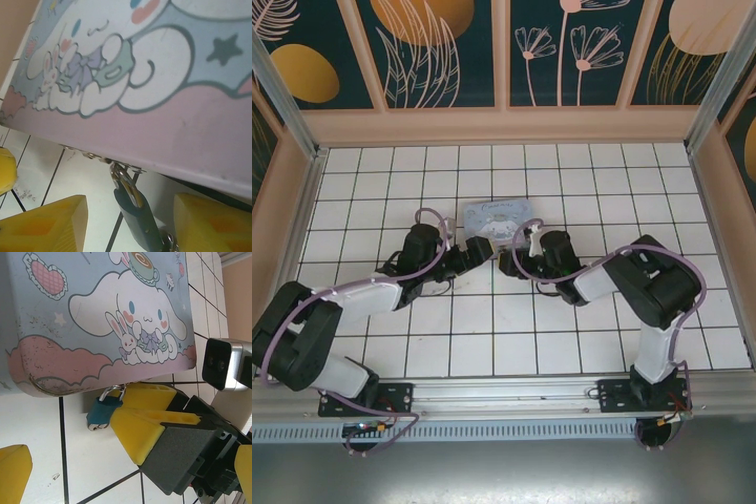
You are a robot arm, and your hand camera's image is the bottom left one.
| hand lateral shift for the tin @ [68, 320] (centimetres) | 3 to the left |
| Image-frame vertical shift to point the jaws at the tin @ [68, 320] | up |
